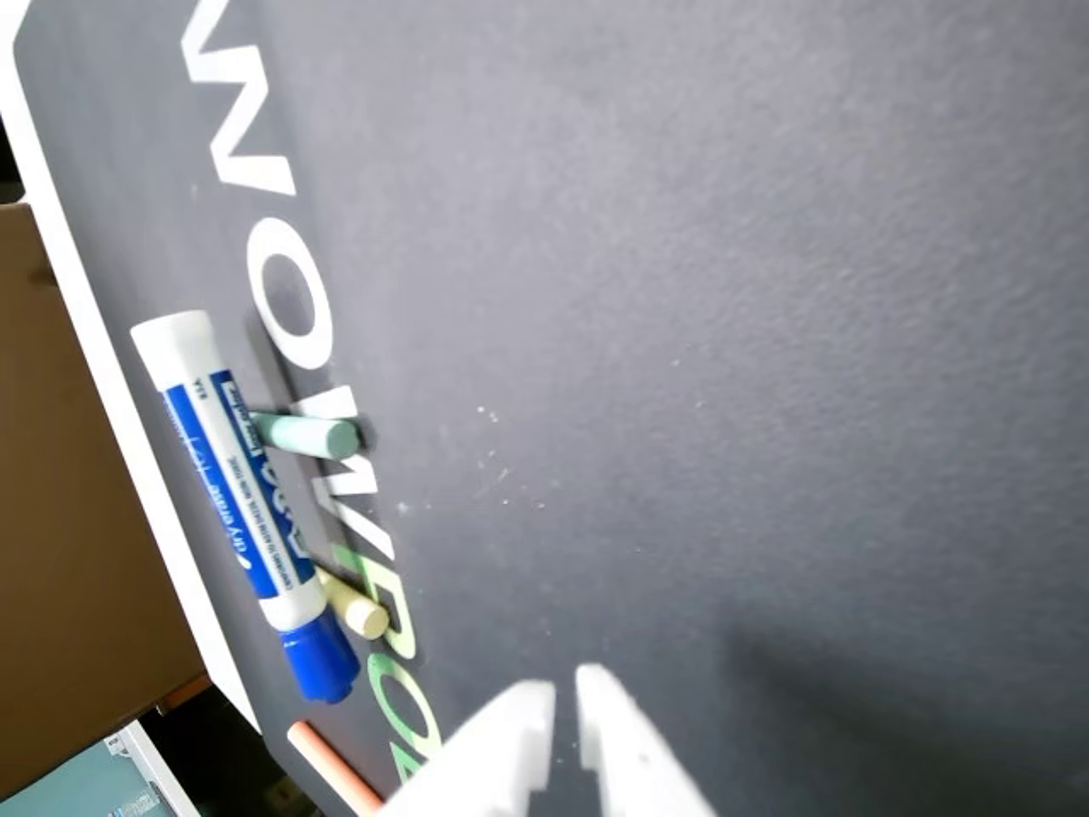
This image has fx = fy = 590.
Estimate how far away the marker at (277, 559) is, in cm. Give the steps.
True span ≈ 11.7 cm
Endpoints: (166, 317), (341, 698)
Apparent span = √((341 - 166)² + (698 - 317)²) = 419 px
Distance from the camera = focal length · true span / apparent span = 590 · 11.7 / 419 = 16.5 cm
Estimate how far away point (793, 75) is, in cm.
6.2
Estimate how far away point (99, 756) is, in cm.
198.4
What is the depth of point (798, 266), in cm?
6.8
